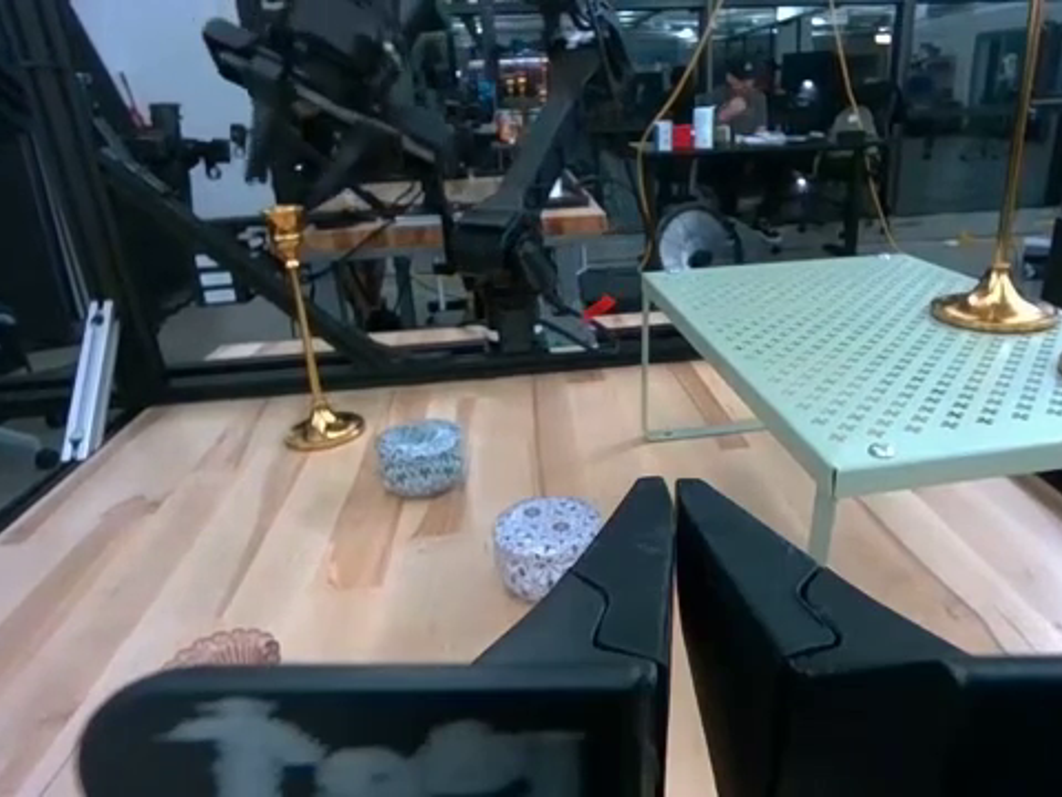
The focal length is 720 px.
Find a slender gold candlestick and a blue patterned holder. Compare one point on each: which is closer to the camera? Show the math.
Slender gold candlestick: pixel (326, 430), depth ≈ 61.9 cm
Blue patterned holder: pixel (421, 446), depth ≈ 51.2 cm
Comparison: 51.2 < 61.9
Answer: blue patterned holder
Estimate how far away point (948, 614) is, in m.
0.386
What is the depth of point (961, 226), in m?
4.725
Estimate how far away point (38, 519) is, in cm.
51.2
